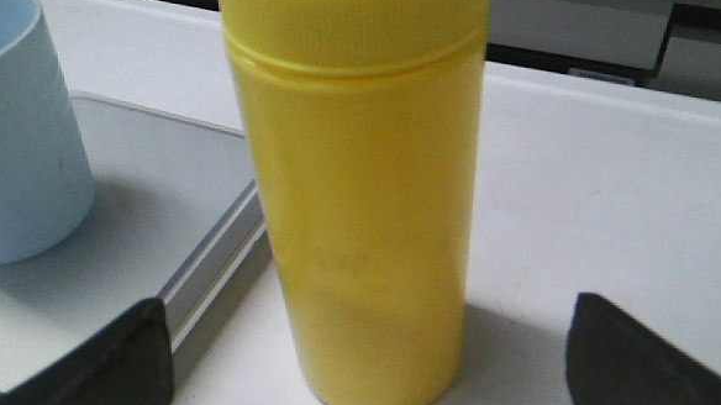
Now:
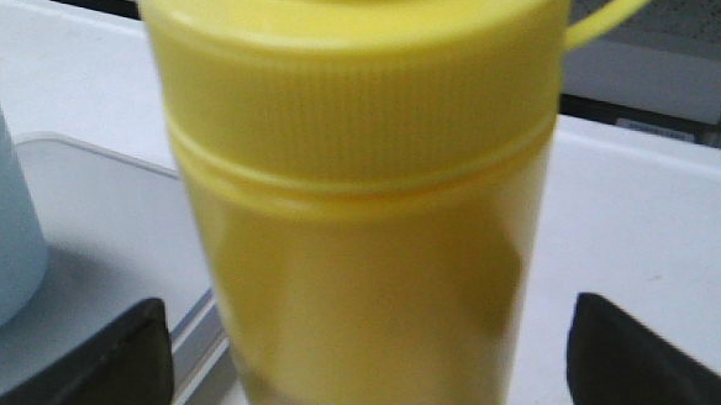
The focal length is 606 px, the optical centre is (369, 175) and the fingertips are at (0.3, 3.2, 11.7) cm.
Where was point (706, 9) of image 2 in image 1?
out of view
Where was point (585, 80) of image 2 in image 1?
[540, 36]
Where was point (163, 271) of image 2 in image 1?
[193, 194]
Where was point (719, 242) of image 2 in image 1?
[649, 163]
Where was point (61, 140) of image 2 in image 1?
[100, 99]
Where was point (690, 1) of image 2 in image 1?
out of view
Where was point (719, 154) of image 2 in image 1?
[653, 94]
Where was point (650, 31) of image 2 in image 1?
out of view
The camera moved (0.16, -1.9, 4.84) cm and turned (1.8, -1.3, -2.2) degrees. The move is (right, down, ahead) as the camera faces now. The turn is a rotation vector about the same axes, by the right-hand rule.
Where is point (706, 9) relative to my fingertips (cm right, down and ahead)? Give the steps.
In image 1: out of view, so can't triangulate
Depth by eye ≈ 27.1 cm
Right of the camera ≈ 14.9 cm
Down from the camera ≈ -7.4 cm
Offset = (right, down, depth) − fingertips = (14.9, -7.4, 27.1) − (0.3, 3.2, 11.7) = (14.6, -10.6, 15.4) cm
Between the fingers? no
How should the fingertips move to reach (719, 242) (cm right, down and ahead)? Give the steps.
In image 1: (649, 163)
Lens distortion: small
With the camera's turn undone = (649, 163) rotated by (-1.8, 1.3, 2.2) degrees = (666, 193)
Parallax in x = 666 − 719 = -53 px
Pixels from centre = 666 − 369 = 297 px
Depth = (focal length × move right − pixels from centre × move ahead) ÷ parallax = (606 × 0.16 − 297 × 4.84) ÷ (-53) = (96.96 − 1437.48) ÷ (-53) = -1340.52 ÷ (-53) = 25.3 cm
Right of the camera ≈ 14.4 cm
Down from the camera ≈ 2.8 cm
Offset = (right, down, depth) − fingertips = (14.4, 2.8, 25.3) − (0.3, 3.2, 11.7) = (14.1, -0.4, 13.6) cm
Between the fingers? no
